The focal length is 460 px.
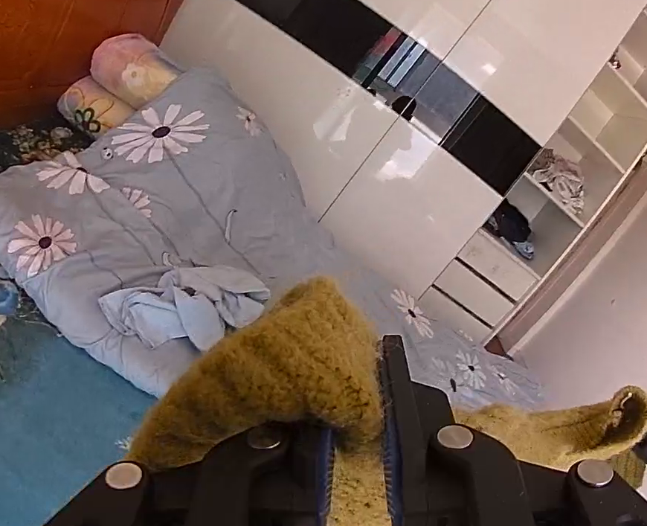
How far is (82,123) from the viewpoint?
116.3cm

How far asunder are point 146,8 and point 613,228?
3.73 meters

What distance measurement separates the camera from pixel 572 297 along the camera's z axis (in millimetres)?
3435

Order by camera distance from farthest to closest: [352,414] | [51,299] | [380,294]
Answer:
1. [380,294]
2. [51,299]
3. [352,414]

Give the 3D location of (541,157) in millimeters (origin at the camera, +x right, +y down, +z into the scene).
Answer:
(1105, -525, 2093)

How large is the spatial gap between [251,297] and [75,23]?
86.5 cm

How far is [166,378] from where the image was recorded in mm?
734

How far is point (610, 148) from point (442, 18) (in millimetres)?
1194

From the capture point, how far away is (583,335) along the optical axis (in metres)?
3.09

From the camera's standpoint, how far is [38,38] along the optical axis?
2.819 feet

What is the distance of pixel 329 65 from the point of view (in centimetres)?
177.4

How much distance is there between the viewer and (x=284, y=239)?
139.0 cm

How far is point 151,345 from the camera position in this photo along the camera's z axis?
763mm

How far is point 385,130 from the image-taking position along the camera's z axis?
1.86 m

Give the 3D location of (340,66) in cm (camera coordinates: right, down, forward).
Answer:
(6.7, -81.2, 177.5)

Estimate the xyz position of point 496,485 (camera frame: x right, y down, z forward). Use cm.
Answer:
(2.8, 3.8, 6.6)

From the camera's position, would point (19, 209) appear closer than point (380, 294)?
Yes

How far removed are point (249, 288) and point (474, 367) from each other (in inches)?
39.44

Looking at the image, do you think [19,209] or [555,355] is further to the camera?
[555,355]

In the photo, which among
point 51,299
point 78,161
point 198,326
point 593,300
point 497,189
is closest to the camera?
point 51,299

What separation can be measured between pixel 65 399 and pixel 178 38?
1.67 m

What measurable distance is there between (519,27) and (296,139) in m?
1.09

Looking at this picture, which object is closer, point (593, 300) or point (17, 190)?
point (17, 190)
